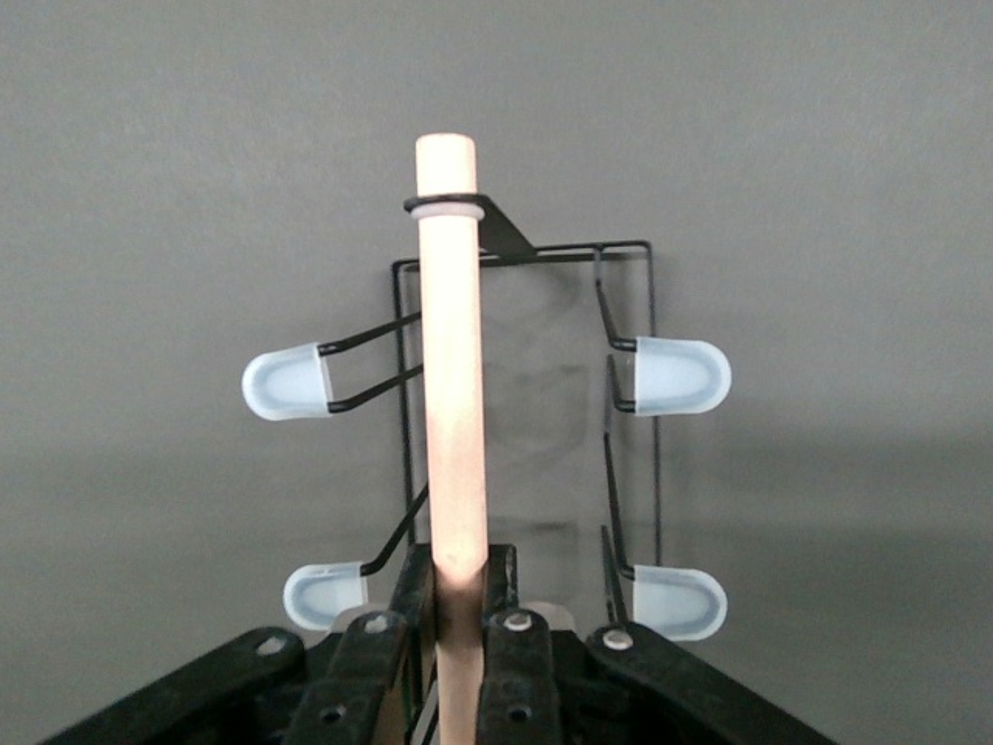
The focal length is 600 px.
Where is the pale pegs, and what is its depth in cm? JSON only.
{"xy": [678, 376], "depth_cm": 15.3}
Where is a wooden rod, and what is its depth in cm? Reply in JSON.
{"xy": [452, 419], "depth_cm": 13.9}
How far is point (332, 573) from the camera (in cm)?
17.2
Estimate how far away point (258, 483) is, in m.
0.34
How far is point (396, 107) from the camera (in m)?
0.31
